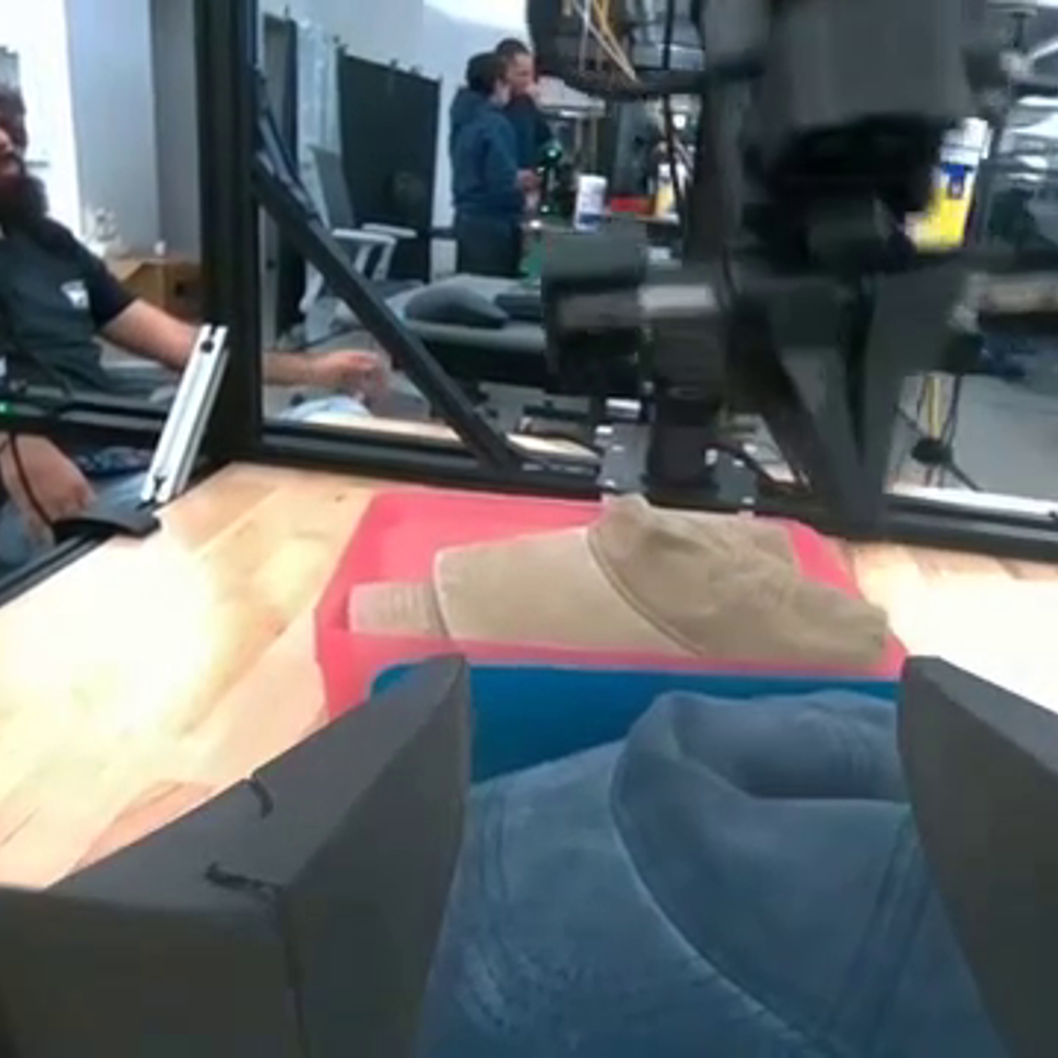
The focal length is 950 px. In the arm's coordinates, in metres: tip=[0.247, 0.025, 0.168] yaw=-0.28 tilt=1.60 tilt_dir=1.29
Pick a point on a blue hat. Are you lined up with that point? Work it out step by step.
Blue hat: at (700, 909)
Spot straight below the gripper: below the picture
Offset right in the picture ≈ 0.026 m
Offset up in the picture ≈ 0.095 m
Picture right, in the arm's axes = (cos(yaw), sin(yaw)) = (cos(-0.28), sin(-0.28)) = (0.961, -0.276)
Picture up, in the arm's axes = (-sin(yaw), cos(yaw)) = (0.276, 0.961)
Move = offset right × picture right + offset up × picture up = 0.026 × (0.961, -0.276) + 0.095 × (0.276, 0.961) = (0.051, 0.084) m
Goal = tip + move = (0.247, 0.025) + (0.051, 0.084) = (0.298, 0.109) m
Distance to move = √(0.051² + 0.084²) = 0.098 m
Lined up (within 0.02 m)? 0.098 ≥ 0.02, so no
